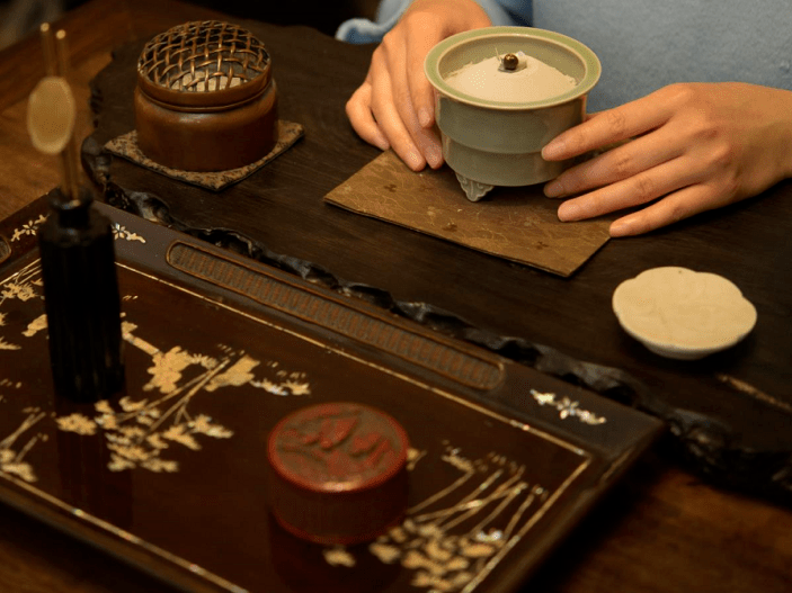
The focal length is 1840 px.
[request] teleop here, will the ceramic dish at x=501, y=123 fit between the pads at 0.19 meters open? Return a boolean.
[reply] True
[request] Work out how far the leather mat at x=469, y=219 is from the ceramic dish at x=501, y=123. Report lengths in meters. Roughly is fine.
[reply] Around 0.06 meters.
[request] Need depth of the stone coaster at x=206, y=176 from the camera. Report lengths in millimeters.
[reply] Around 1141 millimeters.
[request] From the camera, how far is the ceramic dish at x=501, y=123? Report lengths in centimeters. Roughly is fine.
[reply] Around 107 centimeters.
